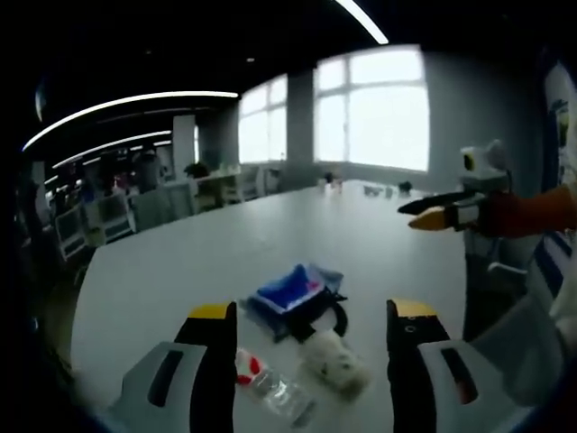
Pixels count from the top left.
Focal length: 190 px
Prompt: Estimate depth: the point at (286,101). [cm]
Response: Somewhere near 296.5 centimetres.

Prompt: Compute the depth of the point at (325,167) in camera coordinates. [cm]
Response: Close to 287.0 centimetres.

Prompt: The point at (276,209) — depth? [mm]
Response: The point at (276,209) sits about 1006 millimetres away.

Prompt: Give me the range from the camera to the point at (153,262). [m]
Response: Close to 0.475 metres.

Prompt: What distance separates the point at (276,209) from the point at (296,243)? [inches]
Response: Roughly 16.2 inches.

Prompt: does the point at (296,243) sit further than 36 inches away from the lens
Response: no

